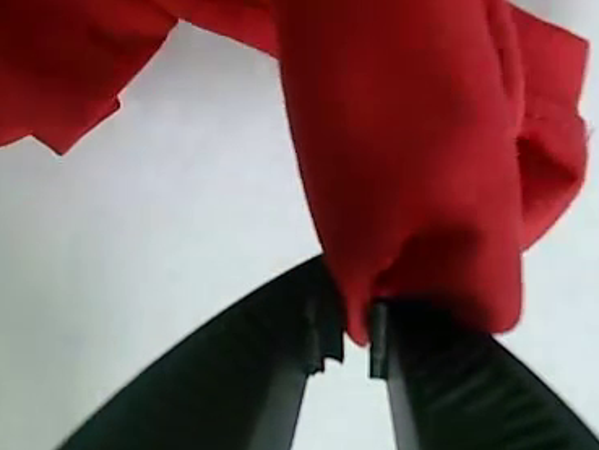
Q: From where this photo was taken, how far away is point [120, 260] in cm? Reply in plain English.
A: Somewhere near 19 cm.
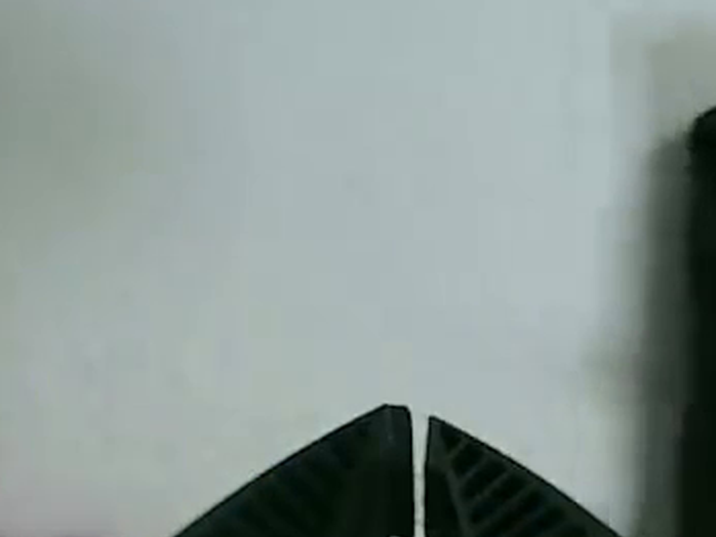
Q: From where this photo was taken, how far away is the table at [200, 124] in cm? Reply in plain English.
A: Somewhere near 25 cm.
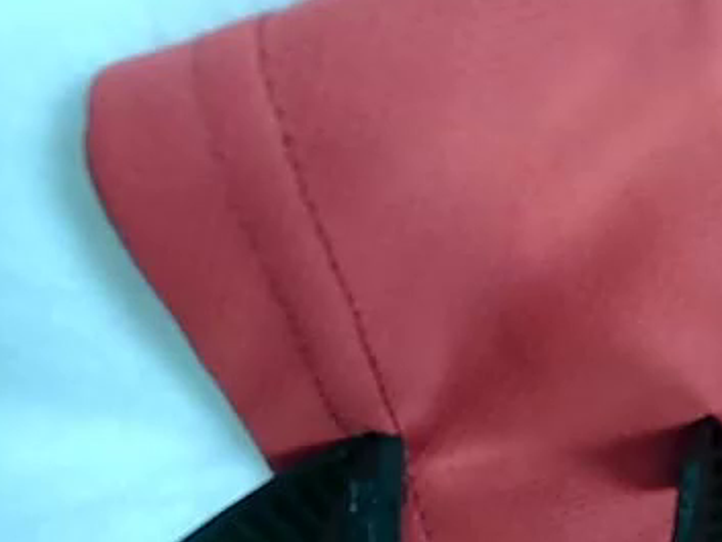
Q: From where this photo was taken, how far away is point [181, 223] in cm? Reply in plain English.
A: Somewhere near 12 cm.
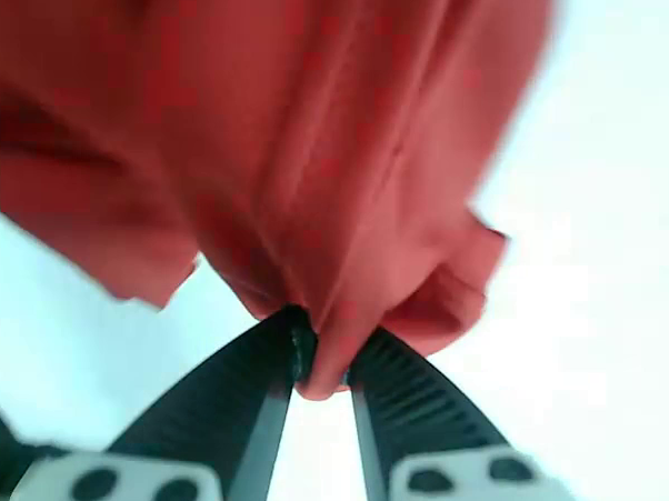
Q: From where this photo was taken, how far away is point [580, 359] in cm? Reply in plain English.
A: Somewhere near 18 cm.
